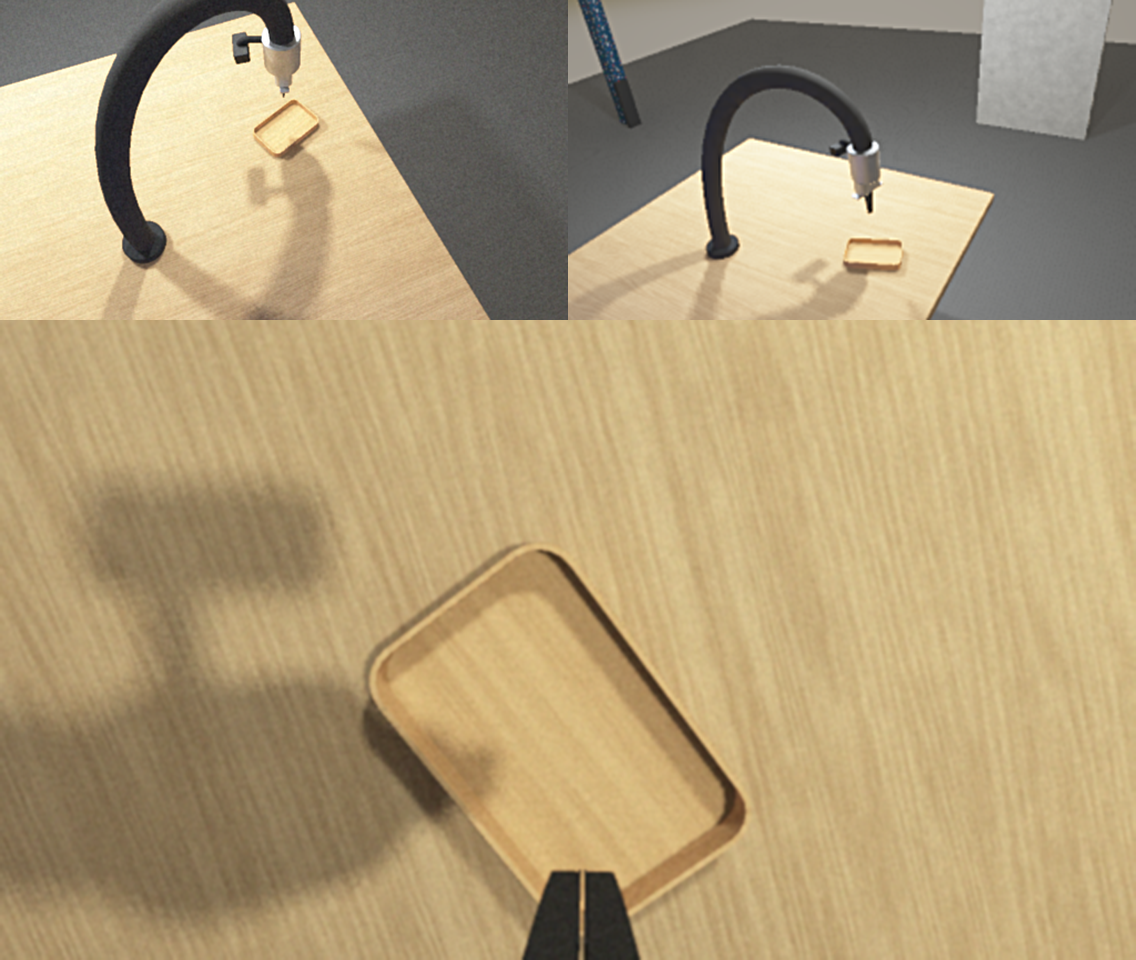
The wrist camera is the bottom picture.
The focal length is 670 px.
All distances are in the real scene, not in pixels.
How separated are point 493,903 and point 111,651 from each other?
0.196 m

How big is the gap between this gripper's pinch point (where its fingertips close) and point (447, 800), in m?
0.148

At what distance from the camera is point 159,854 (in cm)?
29.5

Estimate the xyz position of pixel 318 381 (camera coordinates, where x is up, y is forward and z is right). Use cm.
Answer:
(10.2, 26.4, -9.9)

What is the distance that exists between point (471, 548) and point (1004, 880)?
0.904 feet

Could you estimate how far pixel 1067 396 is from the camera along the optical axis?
10.42 inches

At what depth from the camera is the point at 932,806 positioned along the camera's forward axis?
292 millimetres

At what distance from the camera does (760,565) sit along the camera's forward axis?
275mm

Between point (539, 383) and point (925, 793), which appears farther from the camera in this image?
point (925, 793)

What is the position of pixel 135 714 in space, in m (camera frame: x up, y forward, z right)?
(-0.031, 0.285, -0.184)

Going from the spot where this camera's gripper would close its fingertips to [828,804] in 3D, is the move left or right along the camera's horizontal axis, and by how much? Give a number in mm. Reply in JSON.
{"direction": "right", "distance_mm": 110}

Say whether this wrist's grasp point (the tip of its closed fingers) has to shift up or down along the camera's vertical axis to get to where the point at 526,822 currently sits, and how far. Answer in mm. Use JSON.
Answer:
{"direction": "down", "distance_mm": 24}

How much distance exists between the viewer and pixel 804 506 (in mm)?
272

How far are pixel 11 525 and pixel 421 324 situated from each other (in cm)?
18.7

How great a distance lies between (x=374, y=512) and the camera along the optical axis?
27.2cm

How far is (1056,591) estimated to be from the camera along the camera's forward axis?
277 mm

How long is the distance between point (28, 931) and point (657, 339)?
1.229ft

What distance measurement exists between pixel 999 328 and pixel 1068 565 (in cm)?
10.0

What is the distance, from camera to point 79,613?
27.8 cm

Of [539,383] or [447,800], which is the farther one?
[447,800]

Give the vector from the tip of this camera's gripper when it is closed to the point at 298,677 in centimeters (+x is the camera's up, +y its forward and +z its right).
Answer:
(3.9, 12.8, -11.7)

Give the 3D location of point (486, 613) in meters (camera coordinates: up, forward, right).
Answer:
(0.011, 0.275, -0.034)

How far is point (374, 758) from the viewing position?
0.288 metres

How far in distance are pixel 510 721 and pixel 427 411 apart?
131 mm
